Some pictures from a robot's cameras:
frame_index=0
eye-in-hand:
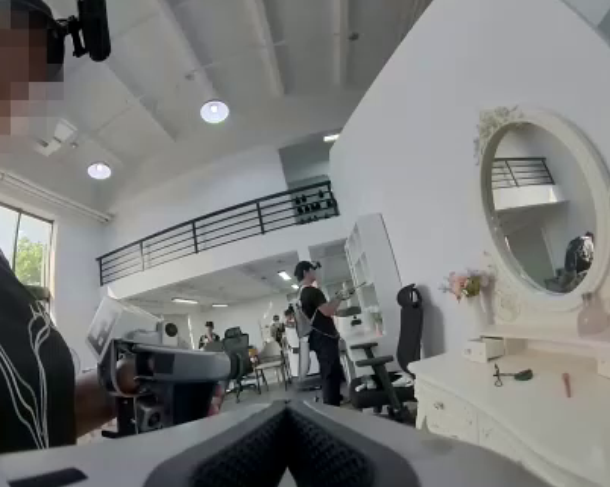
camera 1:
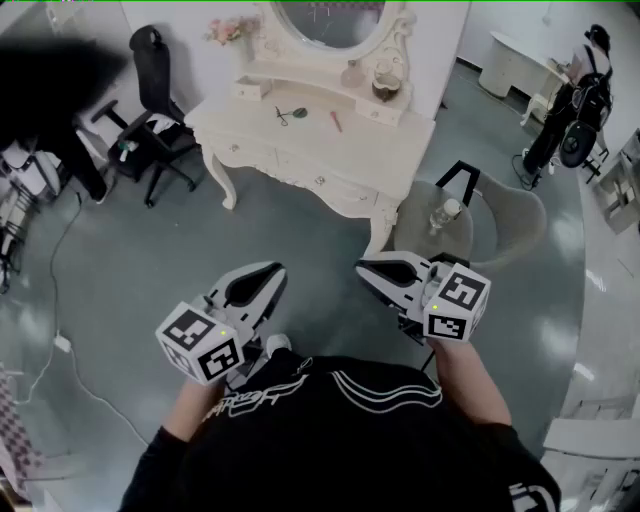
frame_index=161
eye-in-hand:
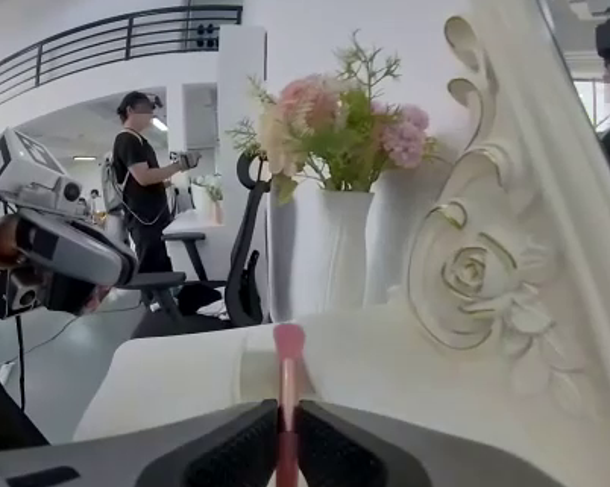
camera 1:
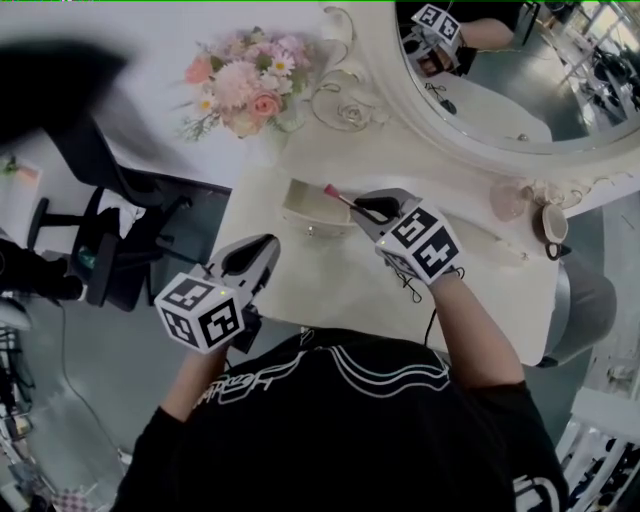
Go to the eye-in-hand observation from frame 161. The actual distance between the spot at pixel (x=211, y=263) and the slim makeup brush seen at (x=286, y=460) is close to one hundred thirty-three centimetres.
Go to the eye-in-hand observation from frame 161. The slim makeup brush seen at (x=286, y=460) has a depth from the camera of eight centimetres.
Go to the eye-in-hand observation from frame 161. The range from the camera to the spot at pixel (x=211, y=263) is one hundred twenty-nine centimetres.
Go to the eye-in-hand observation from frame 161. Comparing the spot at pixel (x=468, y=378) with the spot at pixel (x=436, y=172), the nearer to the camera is the spot at pixel (x=468, y=378).
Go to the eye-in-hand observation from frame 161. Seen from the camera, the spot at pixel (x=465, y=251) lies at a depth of seventeen centimetres.
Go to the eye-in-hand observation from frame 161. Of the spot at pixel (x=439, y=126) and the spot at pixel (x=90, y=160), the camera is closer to the spot at pixel (x=439, y=126).
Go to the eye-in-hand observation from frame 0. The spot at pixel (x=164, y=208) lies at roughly four hundred ninety-seven centimetres from the camera.
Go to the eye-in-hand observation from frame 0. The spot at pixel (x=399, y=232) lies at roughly one hundred ninety-one centimetres from the camera.
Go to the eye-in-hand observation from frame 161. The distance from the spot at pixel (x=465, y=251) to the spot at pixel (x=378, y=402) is fourteen centimetres.
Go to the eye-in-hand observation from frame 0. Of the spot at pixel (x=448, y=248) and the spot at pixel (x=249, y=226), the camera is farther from the spot at pixel (x=249, y=226).
